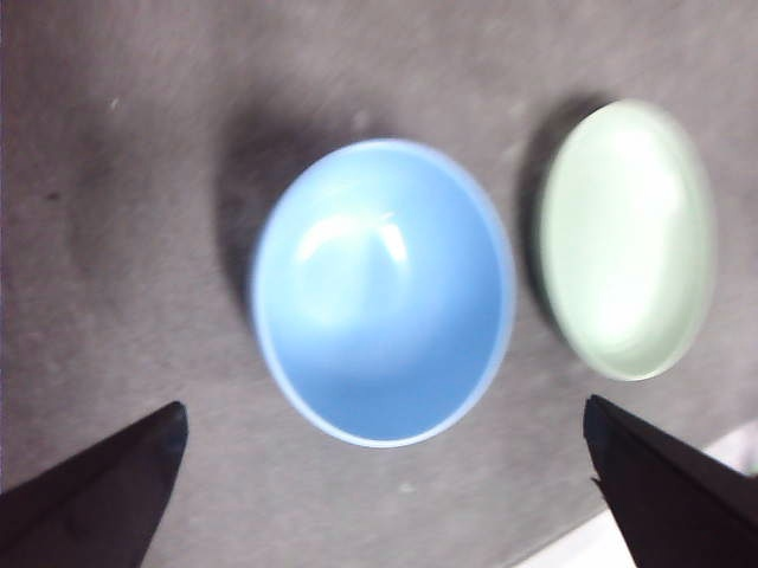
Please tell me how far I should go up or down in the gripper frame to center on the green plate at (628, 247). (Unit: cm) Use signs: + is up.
-5
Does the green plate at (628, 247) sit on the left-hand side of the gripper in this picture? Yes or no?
No.
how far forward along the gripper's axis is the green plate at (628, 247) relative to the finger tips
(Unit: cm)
30
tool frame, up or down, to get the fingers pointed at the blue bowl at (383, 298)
down
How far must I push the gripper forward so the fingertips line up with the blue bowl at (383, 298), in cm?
17
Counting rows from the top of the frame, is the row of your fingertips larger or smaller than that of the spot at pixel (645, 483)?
Smaller.
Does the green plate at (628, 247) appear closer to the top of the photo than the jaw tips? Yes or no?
Yes.
